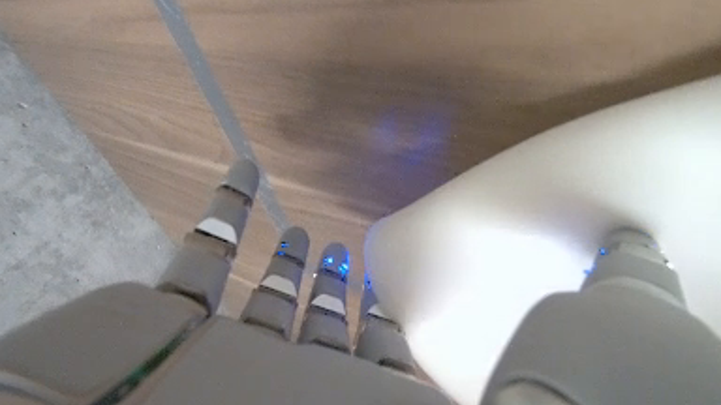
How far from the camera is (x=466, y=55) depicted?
0.470 ft

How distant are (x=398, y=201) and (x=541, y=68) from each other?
99mm

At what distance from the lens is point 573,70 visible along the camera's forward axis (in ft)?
0.418

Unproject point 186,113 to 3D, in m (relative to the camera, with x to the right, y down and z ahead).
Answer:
(-0.110, -0.051, 0.275)

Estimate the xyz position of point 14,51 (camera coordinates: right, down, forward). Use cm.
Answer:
(-27.4, -10.9, 35.0)

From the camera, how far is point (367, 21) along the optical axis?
157mm

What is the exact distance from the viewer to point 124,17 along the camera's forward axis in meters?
0.240

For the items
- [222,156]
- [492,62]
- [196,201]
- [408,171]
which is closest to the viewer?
[492,62]

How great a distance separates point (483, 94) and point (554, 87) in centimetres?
2.4

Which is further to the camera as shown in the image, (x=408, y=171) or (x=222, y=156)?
(x=222, y=156)

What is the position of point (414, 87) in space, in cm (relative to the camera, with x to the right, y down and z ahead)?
(2.1, -4.0, 16.4)

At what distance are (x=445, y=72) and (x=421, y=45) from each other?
1.2cm

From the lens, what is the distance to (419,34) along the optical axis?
149 mm

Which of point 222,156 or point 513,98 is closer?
point 513,98

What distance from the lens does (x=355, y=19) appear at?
159mm

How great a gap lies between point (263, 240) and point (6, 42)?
0.243 metres

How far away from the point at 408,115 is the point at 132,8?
15.9cm

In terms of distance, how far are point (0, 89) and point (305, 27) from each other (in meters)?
0.315

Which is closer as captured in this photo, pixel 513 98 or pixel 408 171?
pixel 513 98

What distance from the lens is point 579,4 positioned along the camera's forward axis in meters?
0.116

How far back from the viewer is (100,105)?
0.338m

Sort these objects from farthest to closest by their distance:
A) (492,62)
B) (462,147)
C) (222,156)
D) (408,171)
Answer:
(222,156) > (408,171) > (462,147) > (492,62)

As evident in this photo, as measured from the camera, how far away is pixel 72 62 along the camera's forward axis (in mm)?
311
